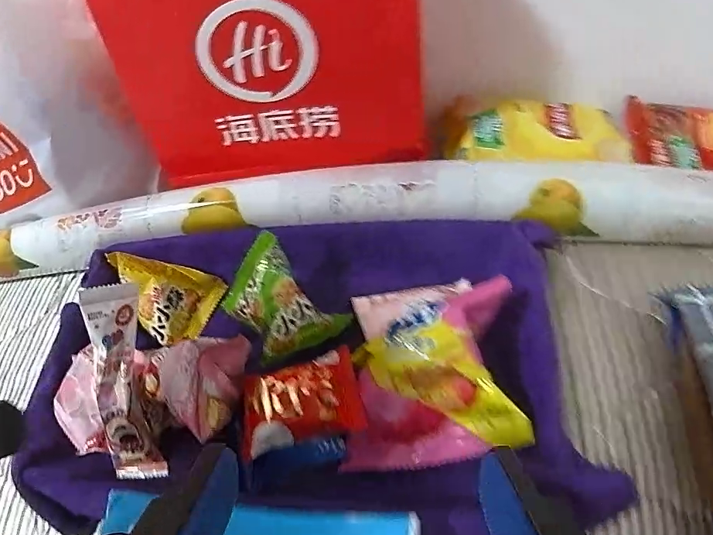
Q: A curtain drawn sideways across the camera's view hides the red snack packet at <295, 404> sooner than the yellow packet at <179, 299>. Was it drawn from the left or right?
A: Right
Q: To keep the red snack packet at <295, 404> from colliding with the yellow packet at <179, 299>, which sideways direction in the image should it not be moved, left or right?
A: Left
